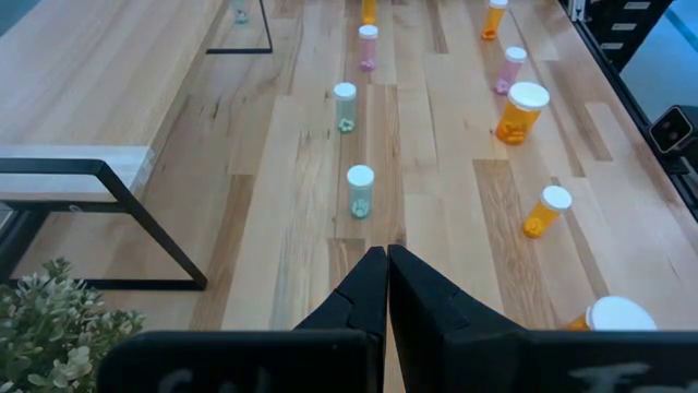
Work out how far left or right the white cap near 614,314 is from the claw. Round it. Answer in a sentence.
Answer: Taken left-right from the claw, the white cap near 614,314 is located 19 cm right.
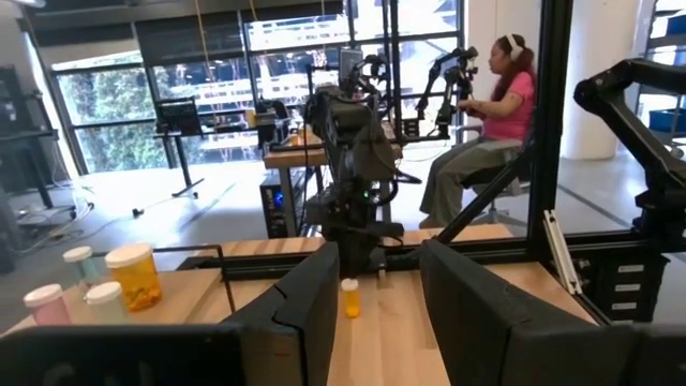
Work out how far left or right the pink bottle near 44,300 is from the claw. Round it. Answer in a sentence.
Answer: Taken left-right from the claw, the pink bottle near 44,300 is located 29 cm left.
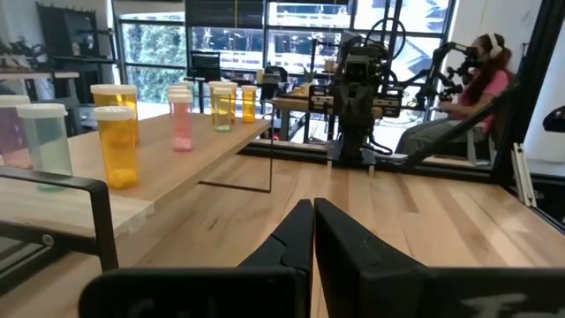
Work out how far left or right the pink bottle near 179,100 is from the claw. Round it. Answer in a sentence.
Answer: Taken left-right from the claw, the pink bottle near 179,100 is located 13 cm left.
